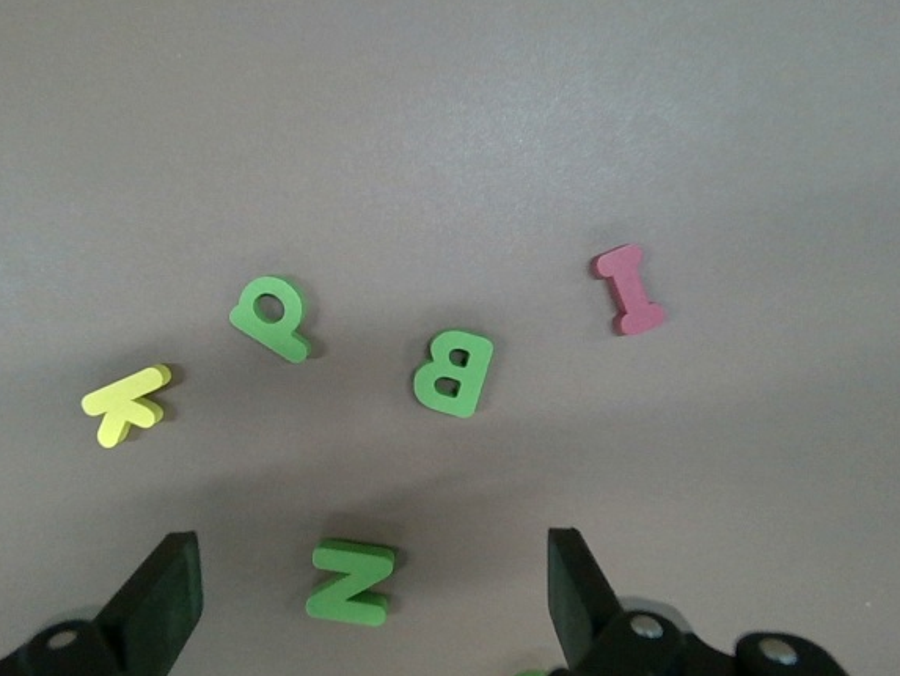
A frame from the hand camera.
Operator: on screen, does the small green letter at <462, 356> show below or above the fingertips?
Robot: In the camera image, the small green letter at <462, 356> is above the fingertips.
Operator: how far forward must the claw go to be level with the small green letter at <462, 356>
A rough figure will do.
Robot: Only counting the approach direction, the small green letter at <462, 356> is forward of the fingertip plane by 3 in.
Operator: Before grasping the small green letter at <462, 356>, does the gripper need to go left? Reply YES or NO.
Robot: NO
